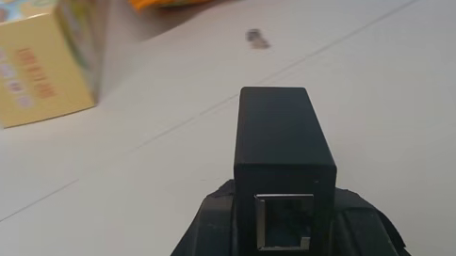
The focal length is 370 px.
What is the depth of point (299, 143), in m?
0.076
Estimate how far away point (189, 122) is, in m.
0.205
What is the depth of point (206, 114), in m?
0.208
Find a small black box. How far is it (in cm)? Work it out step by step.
Pixel: (285, 171)
Endpoints: (236, 221), (330, 221)
Span in pixels = 330 - 236 = 94 px
Real span ≈ 1.8 cm
Depth = focal length · real span / span in pixels = 370 · 1.8 / 94 = 7.1 cm
